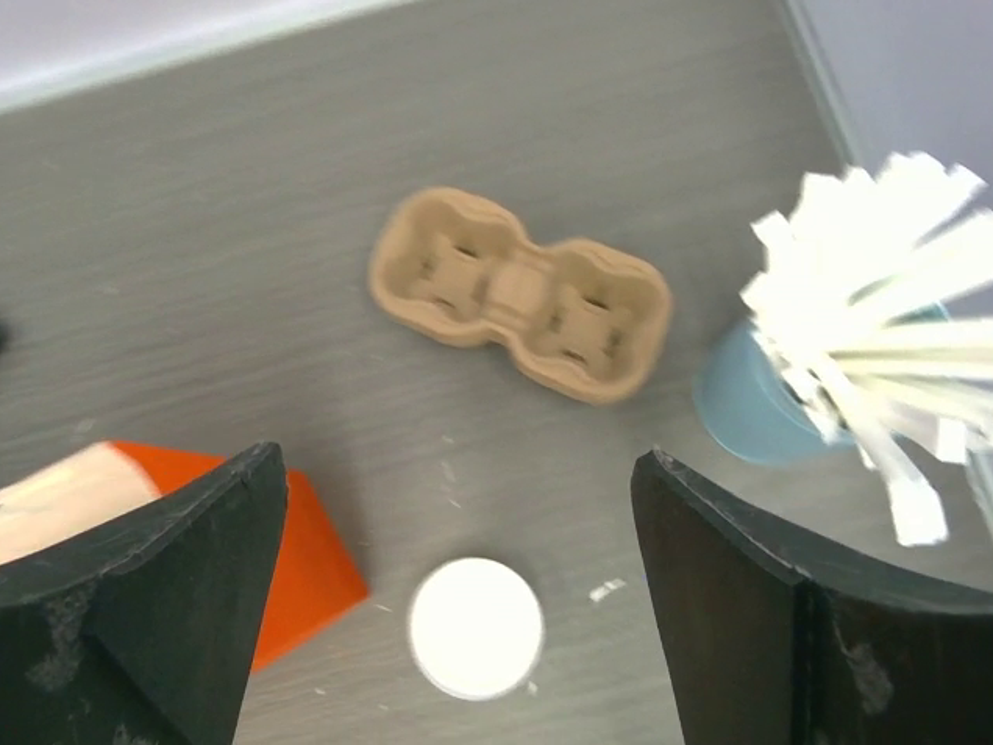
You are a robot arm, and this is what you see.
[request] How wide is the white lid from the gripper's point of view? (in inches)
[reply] 4 in.
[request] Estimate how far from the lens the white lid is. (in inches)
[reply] 18 in.
